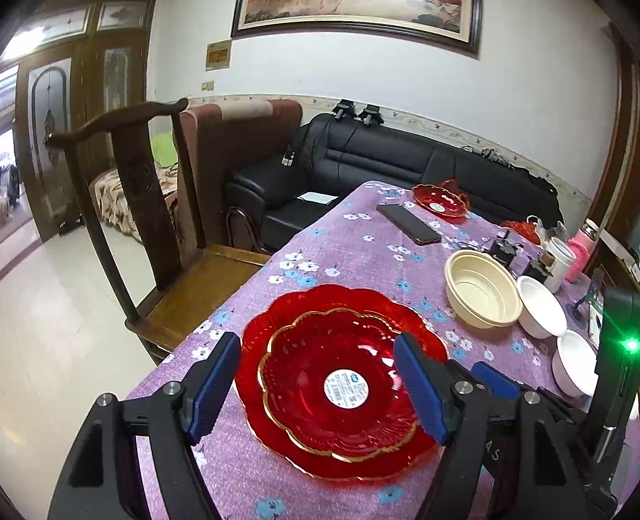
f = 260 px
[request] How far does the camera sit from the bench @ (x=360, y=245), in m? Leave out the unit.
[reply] 0.434
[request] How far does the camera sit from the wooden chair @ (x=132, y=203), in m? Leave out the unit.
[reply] 0.494
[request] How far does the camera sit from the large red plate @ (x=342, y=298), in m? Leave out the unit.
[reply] 0.281
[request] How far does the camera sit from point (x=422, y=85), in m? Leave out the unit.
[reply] 1.296
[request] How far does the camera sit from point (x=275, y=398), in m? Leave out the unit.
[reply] 0.194
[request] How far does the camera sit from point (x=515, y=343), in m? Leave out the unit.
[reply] 0.293
